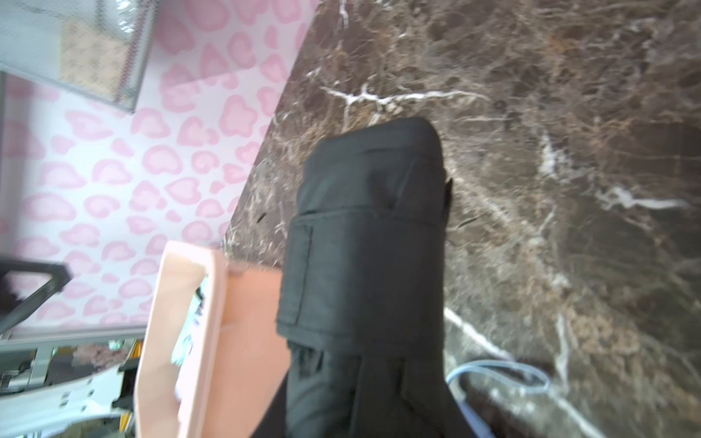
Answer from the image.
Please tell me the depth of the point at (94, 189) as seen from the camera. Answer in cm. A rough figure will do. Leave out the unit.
51
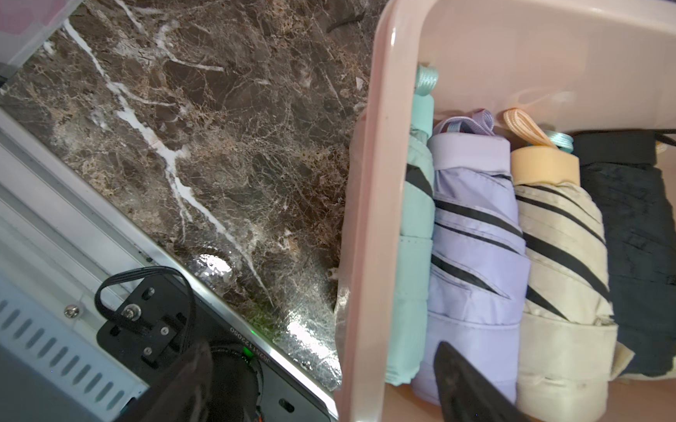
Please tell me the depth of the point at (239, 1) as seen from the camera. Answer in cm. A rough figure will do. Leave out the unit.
21
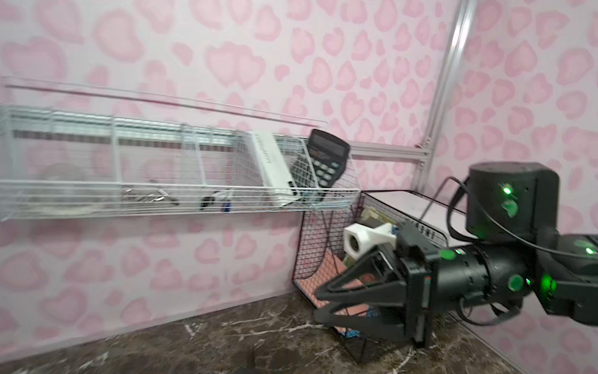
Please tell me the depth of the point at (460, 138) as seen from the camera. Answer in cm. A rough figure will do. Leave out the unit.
90
